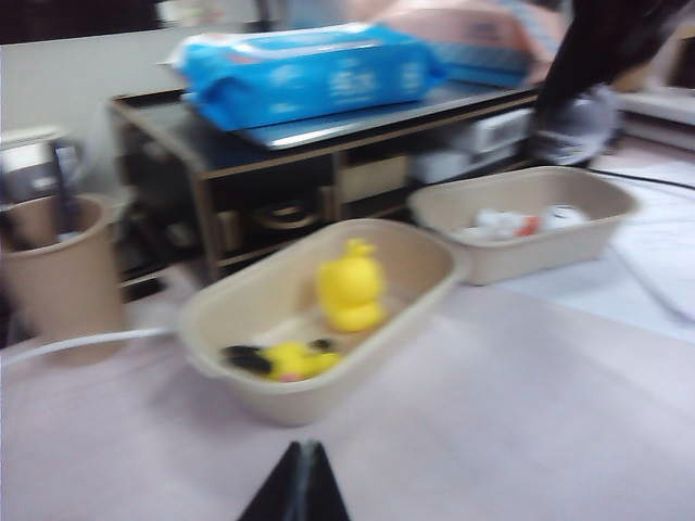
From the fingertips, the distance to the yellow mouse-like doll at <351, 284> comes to 229 mm.
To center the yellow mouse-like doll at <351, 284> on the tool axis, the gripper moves 4 mm right and 90 mm down.
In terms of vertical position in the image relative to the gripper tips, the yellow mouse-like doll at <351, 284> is further up.
